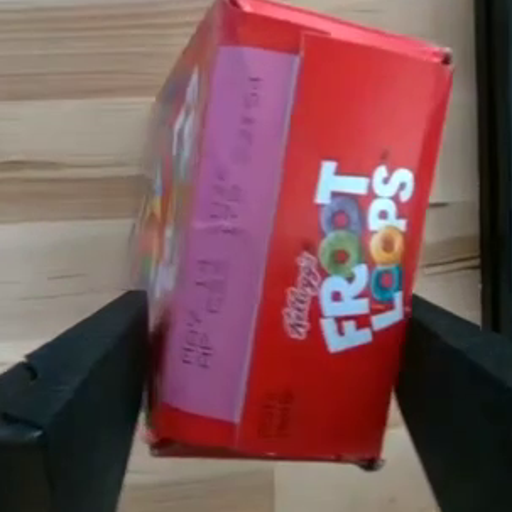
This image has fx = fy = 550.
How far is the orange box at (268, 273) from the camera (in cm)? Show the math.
Real span ≈ 7.3 cm
Endpoints: (235, 455), (317, 16)
Span in pixels = √((317 − 235)² + (455 − 16)²) = 447 px
Distance = focal length × real span / span in pixels = 550 × 7.3 / 447 = 9.0 cm
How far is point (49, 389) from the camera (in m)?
0.067
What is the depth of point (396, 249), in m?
0.093
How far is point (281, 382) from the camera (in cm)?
9.1
